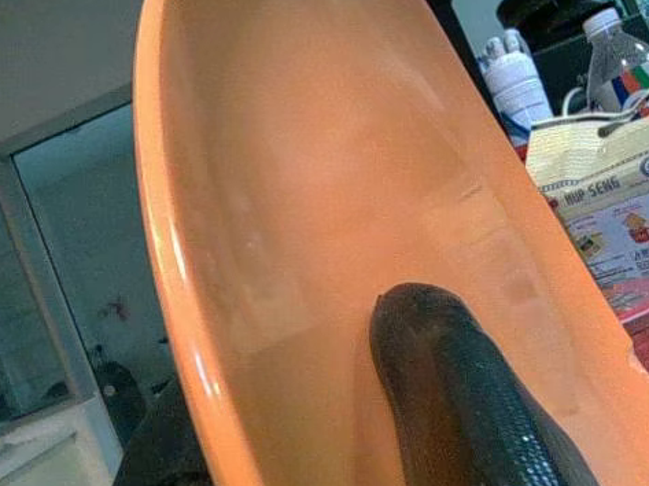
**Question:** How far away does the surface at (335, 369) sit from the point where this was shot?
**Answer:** 9.1cm

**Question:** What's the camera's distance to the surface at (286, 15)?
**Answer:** 12.0cm

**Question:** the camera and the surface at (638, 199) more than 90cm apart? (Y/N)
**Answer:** N

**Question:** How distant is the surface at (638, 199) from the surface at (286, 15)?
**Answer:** 37.2cm

